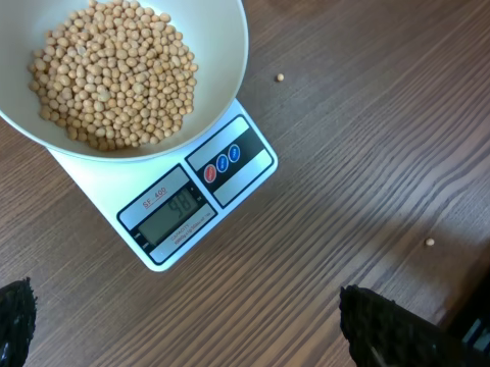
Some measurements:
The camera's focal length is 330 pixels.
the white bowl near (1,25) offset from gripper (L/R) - 122 mm to the left
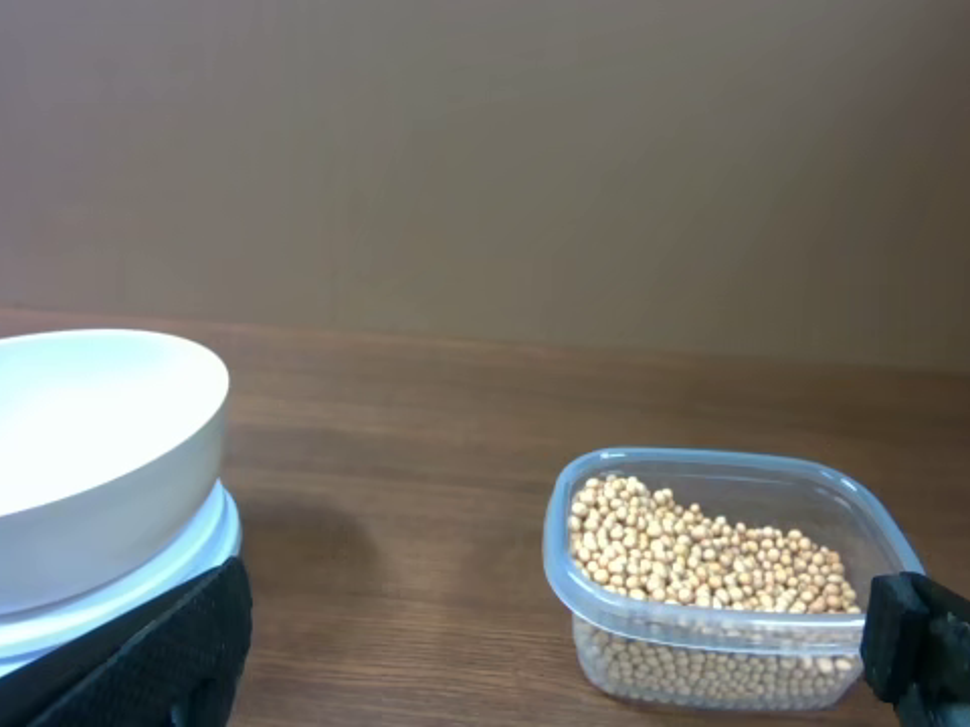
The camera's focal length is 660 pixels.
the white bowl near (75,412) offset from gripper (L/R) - 271 mm to the left
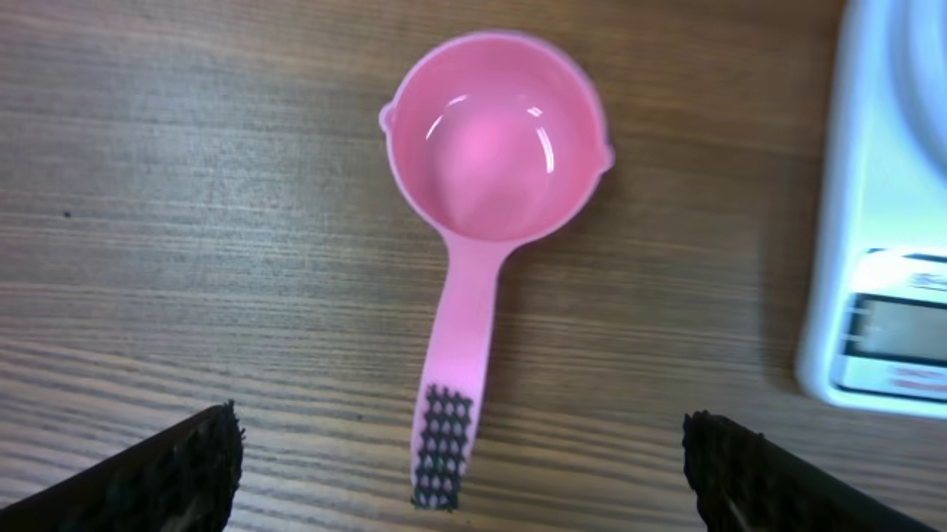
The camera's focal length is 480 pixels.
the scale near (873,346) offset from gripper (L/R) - 152 mm to the right
